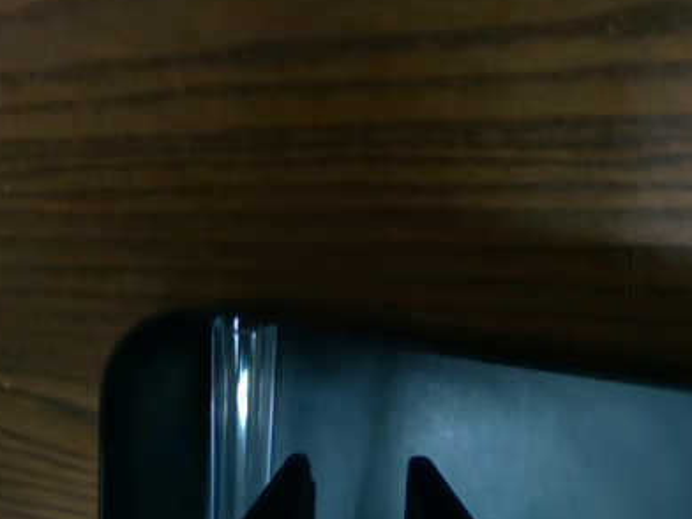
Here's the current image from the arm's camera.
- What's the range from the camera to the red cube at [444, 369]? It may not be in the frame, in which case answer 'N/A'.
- N/A
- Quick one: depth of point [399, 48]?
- In this image, the depth of point [399, 48] is roughly 0.145 metres.
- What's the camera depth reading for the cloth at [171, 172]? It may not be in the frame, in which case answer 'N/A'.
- N/A
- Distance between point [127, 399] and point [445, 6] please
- The estimated distance from point [445, 6] to point [127, 399] is 0.138 metres.
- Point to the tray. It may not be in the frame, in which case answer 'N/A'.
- [634, 472]
